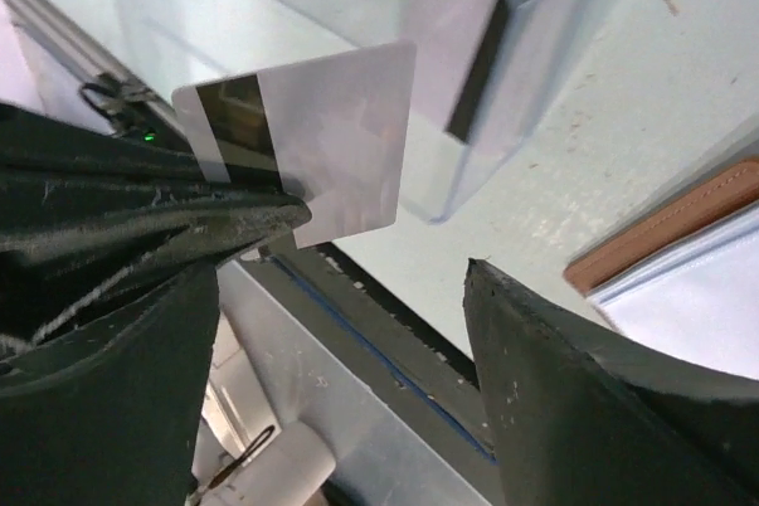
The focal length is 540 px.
Along the tool axis, the brown cover at (752, 181) sits beyond the tool tip by 3 centimetres.
The brown cover at (752, 181) lies to the gripper's right.
